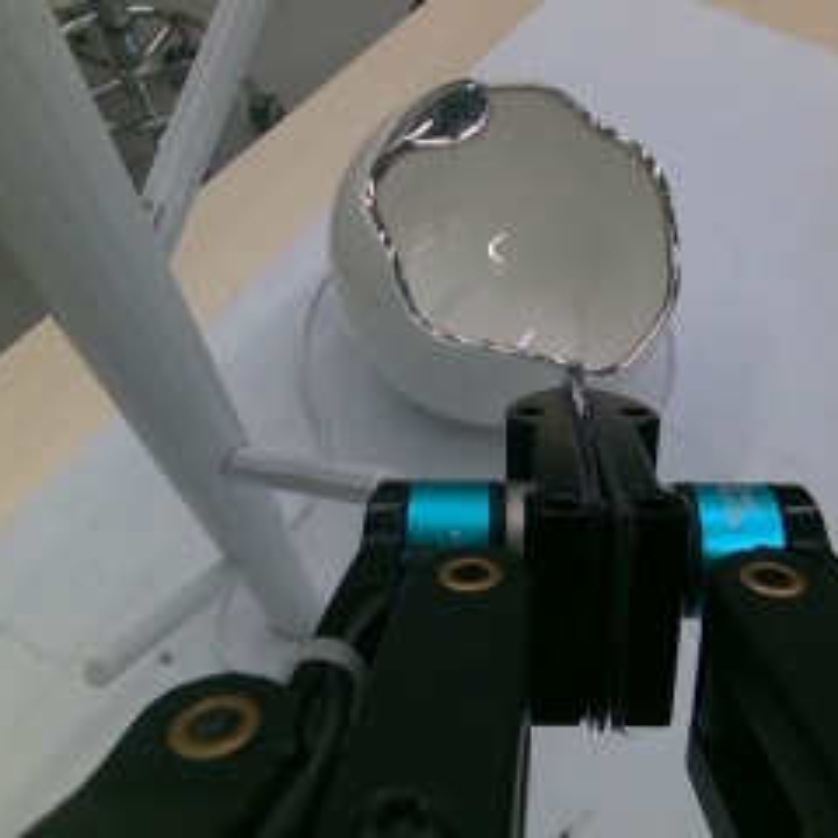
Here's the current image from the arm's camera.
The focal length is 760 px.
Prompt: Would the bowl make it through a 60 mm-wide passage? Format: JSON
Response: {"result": false}

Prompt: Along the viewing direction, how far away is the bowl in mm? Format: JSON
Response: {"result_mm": 256}

